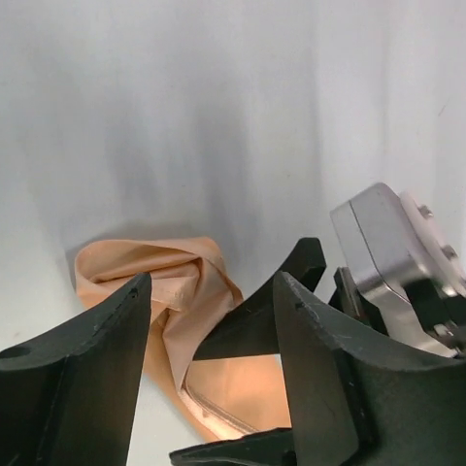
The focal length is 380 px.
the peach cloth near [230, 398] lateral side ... right
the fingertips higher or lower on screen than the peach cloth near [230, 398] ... higher
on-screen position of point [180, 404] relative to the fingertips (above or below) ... below
